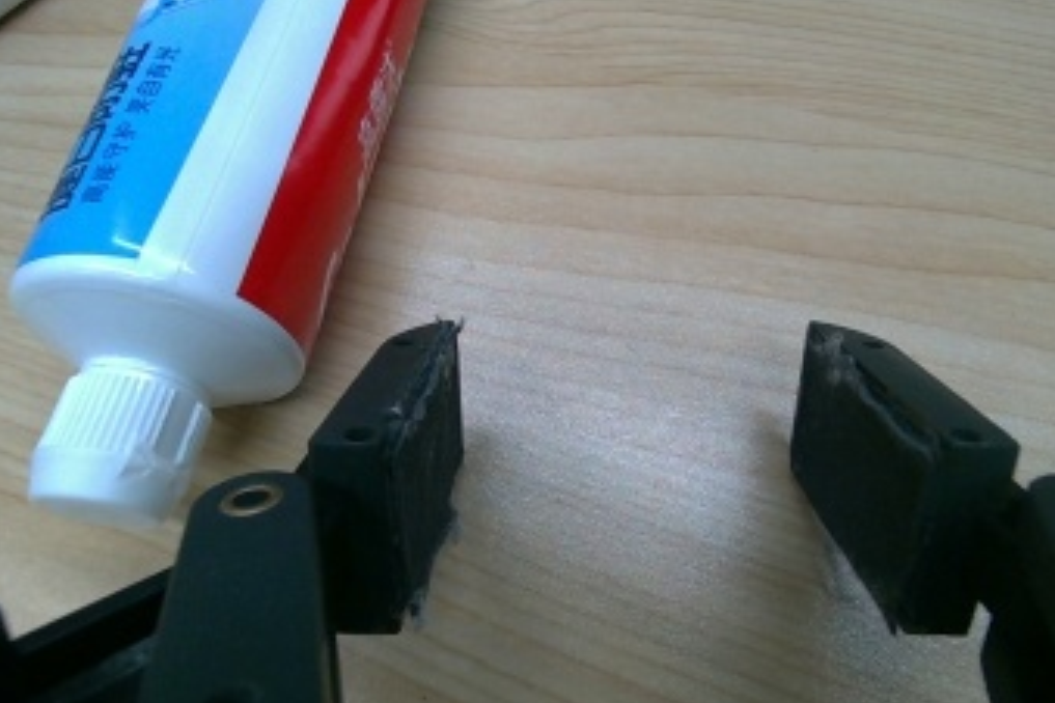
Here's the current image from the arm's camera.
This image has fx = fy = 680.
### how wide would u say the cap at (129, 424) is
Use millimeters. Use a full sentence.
A gripper closing on the cap at (129, 424) needs an opening of about 17 millimeters.

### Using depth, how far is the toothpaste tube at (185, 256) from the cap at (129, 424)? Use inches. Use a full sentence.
The estimated distance from the cap at (129, 424) to the toothpaste tube at (185, 256) is 0.9 inches.

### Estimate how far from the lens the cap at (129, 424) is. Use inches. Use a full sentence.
Along the camera's viewing axis, the cap at (129, 424) is 3.3 inches out.

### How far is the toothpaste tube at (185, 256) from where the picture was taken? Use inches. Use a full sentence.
The distance from the camera to the toothpaste tube at (185, 256) is 3.3 inches.

